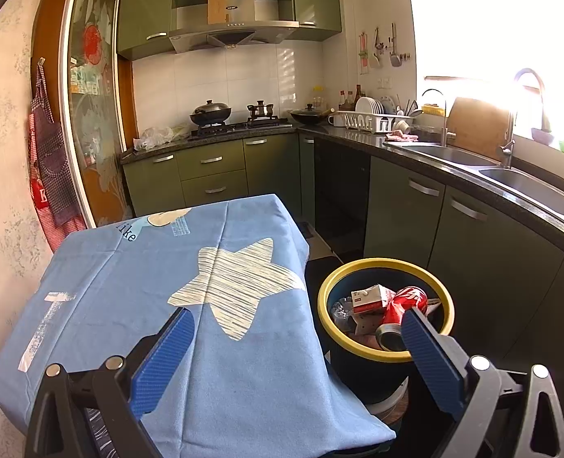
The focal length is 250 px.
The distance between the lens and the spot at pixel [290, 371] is 233 millimeters.
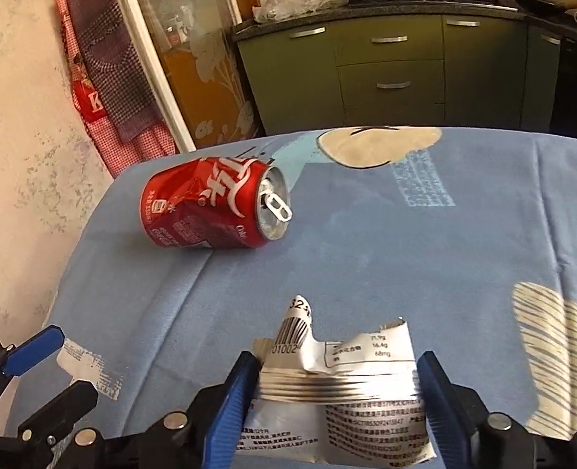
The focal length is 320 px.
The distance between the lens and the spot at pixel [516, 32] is 905 millimeters.
